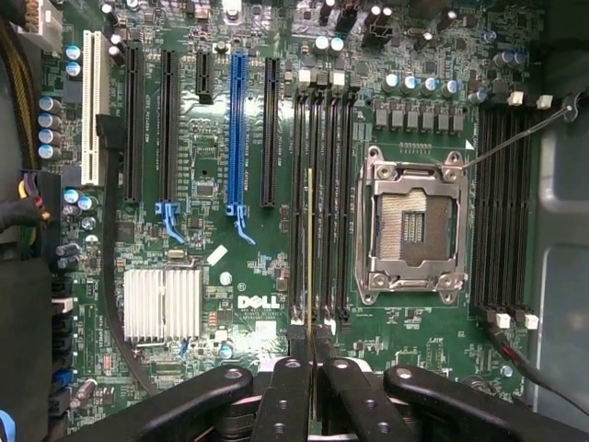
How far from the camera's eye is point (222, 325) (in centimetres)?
22.9

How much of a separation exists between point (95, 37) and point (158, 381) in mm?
206

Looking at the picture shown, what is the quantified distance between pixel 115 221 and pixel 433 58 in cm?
22.8

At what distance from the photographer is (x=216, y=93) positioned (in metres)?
0.223

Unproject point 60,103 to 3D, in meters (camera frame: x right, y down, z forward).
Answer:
(-0.138, -0.072, 0.212)

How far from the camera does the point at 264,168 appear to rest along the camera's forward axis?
0.218 m

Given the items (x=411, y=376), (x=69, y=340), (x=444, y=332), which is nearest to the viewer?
(x=411, y=376)

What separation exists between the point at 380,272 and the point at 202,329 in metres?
0.120

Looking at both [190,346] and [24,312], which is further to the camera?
[190,346]

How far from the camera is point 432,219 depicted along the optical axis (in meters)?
0.239

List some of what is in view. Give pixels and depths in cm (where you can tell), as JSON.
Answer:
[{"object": "ram", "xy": [309, 258]}, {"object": "heatsink", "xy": [162, 302], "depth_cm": 21.6}, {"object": "open CPU socket", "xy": [413, 226], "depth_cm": 23.8}, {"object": "thin cable", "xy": [527, 132]}, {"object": "motherboard", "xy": [231, 268], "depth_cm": 22.8}]

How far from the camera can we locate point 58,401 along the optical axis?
20.8 centimetres

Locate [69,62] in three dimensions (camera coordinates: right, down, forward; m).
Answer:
(-0.132, -0.096, 0.211)

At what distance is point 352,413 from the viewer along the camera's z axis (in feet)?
0.267

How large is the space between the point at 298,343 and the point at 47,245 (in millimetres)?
157

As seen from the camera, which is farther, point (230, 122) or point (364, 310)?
point (364, 310)

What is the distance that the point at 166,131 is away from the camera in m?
0.218

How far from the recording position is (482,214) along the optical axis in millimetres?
244
